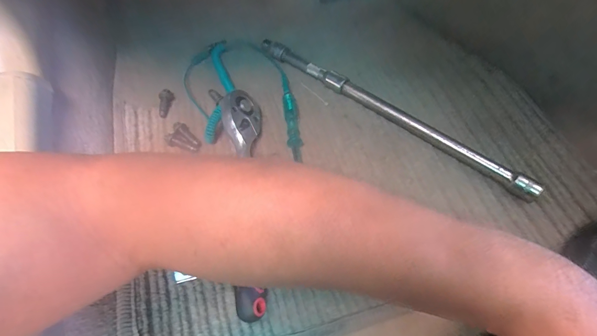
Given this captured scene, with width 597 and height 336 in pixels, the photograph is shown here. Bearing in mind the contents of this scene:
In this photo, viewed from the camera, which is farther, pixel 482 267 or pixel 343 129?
pixel 343 129

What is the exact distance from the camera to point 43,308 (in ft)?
0.545

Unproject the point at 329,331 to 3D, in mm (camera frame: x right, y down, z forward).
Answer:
(26, 139, 285)

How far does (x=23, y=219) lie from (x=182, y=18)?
304 millimetres

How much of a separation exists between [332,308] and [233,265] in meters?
0.146

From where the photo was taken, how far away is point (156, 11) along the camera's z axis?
1.250 feet

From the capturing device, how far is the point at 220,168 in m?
0.187

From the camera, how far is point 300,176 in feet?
0.620

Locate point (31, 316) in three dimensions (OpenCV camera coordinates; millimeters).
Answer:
(-131, 73, 163)

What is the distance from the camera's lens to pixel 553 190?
0.340 m

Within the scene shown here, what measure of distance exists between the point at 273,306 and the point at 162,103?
268 millimetres

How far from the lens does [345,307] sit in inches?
11.56

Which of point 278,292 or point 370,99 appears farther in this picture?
point 370,99

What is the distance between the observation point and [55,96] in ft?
0.968

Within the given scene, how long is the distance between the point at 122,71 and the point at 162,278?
0.282m

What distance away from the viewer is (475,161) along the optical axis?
0.349 metres

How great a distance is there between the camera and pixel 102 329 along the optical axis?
0.239 m

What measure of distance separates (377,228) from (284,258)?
0.050 metres

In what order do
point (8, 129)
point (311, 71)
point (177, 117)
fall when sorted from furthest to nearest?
point (311, 71) > point (177, 117) > point (8, 129)

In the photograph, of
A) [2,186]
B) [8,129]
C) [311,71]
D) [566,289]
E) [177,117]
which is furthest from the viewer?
[311,71]

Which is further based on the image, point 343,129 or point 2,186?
point 343,129

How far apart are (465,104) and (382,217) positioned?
0.989 feet

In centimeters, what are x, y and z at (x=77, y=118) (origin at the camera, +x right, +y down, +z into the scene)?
(-21.1, -4.7, 31.8)
